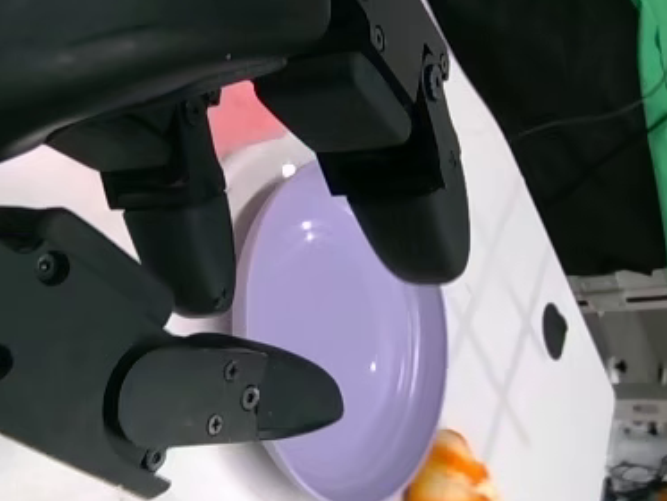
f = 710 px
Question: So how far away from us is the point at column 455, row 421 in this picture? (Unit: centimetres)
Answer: About 54.9 cm.

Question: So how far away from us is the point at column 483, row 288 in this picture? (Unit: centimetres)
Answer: About 62.2 cm.

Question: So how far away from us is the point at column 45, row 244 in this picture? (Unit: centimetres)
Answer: About 8.9 cm.

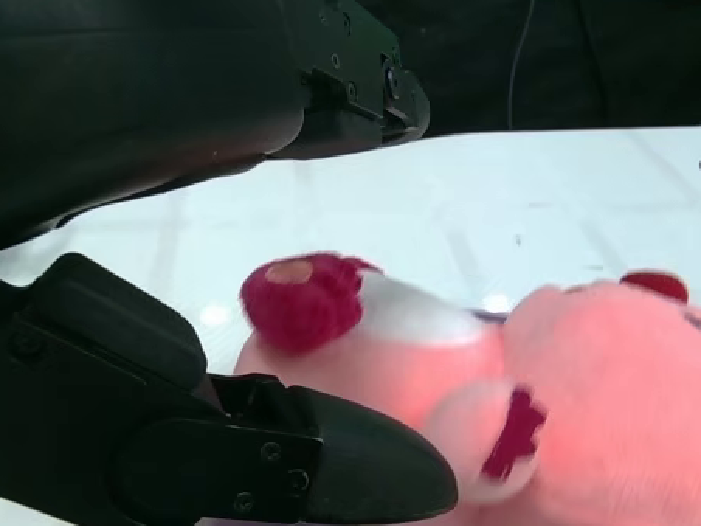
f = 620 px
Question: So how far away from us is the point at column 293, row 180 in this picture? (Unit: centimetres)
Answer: About 45.7 cm.

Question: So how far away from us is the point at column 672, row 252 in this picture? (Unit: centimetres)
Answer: About 40.2 cm.

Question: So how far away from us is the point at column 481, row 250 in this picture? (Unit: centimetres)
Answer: About 39.4 cm.

